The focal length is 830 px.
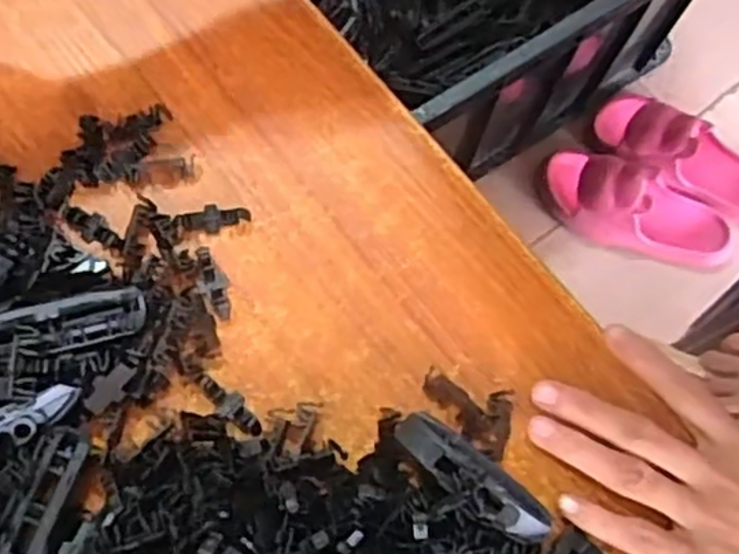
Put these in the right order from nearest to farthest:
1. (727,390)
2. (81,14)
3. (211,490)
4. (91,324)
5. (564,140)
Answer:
(211,490) → (91,324) → (81,14) → (727,390) → (564,140)

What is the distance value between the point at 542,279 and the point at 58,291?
22.5cm

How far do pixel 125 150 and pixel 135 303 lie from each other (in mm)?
83

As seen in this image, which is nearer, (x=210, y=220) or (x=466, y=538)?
(x=466, y=538)

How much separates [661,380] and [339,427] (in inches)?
5.69

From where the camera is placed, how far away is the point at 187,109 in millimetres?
408

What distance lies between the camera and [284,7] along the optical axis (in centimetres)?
42.6

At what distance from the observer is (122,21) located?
1.384 feet

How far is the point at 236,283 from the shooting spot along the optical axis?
0.39 m

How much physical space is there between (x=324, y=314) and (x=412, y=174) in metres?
0.08

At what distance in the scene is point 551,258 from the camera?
1.03 meters

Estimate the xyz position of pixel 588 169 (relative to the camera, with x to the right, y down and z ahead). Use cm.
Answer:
(27.2, -13.3, 103.5)

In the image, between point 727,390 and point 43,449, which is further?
point 727,390

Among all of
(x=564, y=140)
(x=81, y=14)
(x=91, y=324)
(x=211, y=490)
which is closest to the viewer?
(x=211, y=490)

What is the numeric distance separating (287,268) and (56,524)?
5.87 inches

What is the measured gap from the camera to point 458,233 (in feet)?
1.31

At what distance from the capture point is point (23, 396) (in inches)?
13.49

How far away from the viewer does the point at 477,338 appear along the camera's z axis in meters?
0.39

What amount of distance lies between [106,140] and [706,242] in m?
0.82

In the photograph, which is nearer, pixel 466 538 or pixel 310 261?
pixel 466 538

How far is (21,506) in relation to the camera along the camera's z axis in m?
0.34

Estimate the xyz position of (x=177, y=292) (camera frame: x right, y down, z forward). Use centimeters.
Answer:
(-8.8, 0.7, 37.8)

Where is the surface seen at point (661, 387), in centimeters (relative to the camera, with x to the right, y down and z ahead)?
(12.9, 4.9, 37.1)
